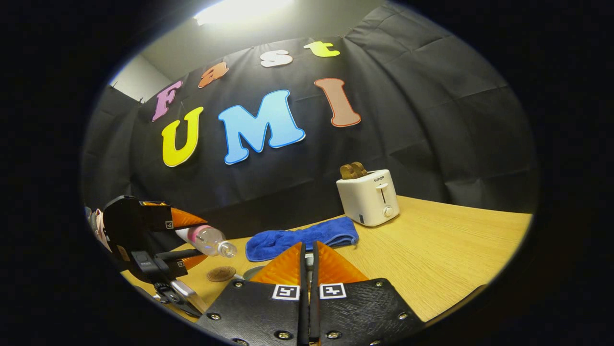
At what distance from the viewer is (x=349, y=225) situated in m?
0.397

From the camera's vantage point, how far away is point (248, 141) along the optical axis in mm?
602

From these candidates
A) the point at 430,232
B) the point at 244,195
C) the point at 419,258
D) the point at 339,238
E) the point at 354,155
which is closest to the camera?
the point at 419,258

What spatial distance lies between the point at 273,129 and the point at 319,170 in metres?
0.278

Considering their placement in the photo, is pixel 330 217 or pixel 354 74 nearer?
pixel 330 217

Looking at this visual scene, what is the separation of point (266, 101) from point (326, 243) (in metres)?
0.715

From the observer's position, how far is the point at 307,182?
60.3 centimetres

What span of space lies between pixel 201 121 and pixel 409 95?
1.056 meters

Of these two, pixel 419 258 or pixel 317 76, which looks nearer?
pixel 419 258

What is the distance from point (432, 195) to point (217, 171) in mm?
967

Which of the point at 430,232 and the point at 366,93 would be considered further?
the point at 366,93

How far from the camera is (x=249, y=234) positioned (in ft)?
1.933

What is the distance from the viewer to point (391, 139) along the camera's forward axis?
0.626 metres

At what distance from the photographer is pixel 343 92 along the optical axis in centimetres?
67.3

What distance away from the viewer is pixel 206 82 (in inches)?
26.17

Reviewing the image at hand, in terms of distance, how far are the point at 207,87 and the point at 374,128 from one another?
1.038 m

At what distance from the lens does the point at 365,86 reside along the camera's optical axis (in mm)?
678

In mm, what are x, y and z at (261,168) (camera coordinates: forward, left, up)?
(595, 188, 39)

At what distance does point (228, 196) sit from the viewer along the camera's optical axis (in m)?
0.579

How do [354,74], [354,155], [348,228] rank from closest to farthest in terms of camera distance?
[348,228], [354,155], [354,74]

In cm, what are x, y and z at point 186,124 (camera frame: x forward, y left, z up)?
(58.9, 66.1, 32.6)

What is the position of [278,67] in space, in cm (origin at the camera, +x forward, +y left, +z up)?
(69.7, 18.3, 75.9)

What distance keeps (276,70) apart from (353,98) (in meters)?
0.498
